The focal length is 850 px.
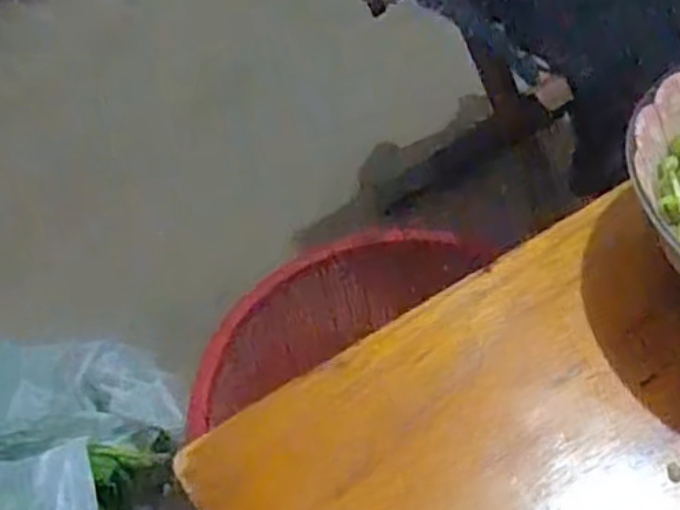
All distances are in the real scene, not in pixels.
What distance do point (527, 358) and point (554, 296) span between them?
3.3 cm

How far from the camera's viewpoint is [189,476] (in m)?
0.293

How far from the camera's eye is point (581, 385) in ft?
1.029

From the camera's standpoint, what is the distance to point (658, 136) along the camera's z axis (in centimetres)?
34.7

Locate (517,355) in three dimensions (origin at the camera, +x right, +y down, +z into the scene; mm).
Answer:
(69, 39, 322)

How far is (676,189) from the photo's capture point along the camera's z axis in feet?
1.080

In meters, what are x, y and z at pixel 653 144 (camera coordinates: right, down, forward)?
(0.132, -0.047, 0.344)

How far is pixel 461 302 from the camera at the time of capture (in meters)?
0.337

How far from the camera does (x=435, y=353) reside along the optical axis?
323 millimetres

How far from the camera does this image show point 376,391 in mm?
313

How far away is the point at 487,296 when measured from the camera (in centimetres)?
33.9

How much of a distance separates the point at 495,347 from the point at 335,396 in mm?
65

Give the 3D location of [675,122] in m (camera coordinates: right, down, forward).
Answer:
(0.147, -0.058, 0.356)

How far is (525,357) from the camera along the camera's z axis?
1.055 ft
